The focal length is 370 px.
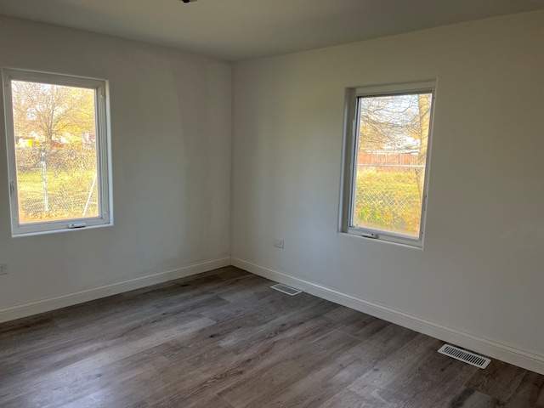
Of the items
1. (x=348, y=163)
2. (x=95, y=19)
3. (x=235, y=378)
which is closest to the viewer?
(x=235, y=378)

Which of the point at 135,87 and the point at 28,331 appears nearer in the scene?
the point at 28,331

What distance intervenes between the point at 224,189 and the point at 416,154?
237 cm

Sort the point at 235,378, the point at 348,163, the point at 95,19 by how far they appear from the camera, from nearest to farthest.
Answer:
the point at 235,378, the point at 95,19, the point at 348,163

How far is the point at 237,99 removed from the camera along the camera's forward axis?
455cm

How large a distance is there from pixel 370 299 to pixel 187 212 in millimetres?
2212

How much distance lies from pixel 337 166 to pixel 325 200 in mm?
372

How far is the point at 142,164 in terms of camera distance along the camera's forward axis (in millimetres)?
3861

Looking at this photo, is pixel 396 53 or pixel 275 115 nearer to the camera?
pixel 396 53

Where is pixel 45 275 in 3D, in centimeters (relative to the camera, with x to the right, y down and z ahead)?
(-202, 64, 335)

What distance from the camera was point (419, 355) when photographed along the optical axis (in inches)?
111

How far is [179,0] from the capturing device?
250 cm

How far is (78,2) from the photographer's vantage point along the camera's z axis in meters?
2.62

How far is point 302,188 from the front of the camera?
3977mm

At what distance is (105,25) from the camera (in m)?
3.16

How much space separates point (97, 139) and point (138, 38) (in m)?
1.04

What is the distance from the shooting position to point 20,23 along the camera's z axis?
9.88 feet

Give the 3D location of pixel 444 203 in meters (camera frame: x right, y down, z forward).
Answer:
(1.37, 0.00, 2.97)

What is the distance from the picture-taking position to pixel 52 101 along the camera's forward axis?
332 cm

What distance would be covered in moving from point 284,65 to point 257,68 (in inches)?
16.3

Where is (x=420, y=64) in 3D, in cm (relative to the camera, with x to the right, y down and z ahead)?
(119, -113, 302)

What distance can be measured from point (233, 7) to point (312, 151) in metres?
1.63

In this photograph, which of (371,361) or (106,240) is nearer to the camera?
(371,361)
